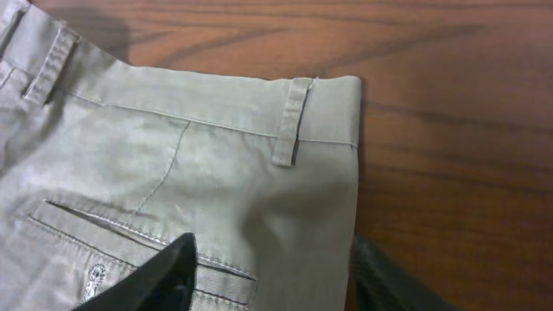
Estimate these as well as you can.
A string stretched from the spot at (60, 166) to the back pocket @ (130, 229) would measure 7.4 cm.
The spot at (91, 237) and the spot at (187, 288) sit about 10.5 cm from each other.
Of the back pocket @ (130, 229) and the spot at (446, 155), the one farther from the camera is the back pocket @ (130, 229).
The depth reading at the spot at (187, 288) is 8.5 cm.
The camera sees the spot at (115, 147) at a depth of 17.3 cm.
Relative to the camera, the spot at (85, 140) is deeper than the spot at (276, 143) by 3.0 cm.
